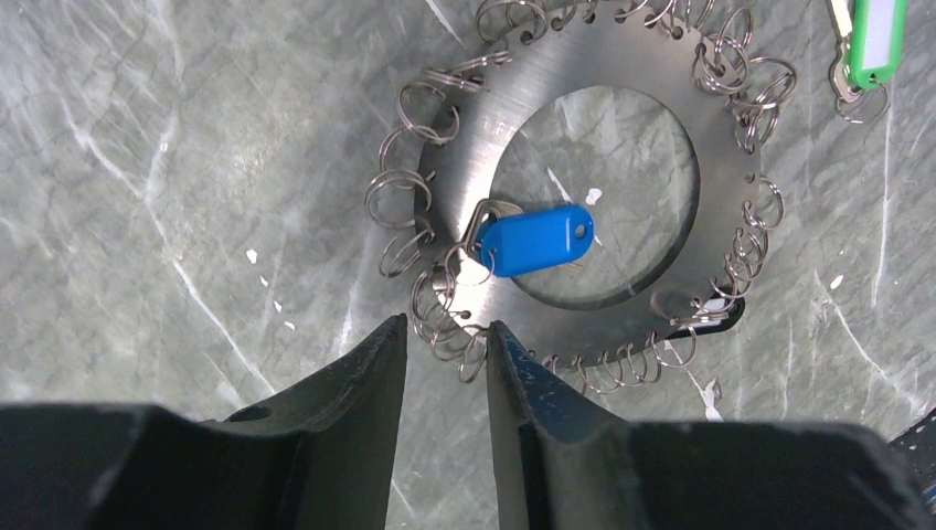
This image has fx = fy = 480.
- the blue-tagged key located at (530, 240) grasp width (centimeters): 2.2
- camera-to-green key located at (878, 39) distance (centimeters): 18.6
- the blue-tagged key located at (530, 240) z distance from camera (centimeters): 17.6
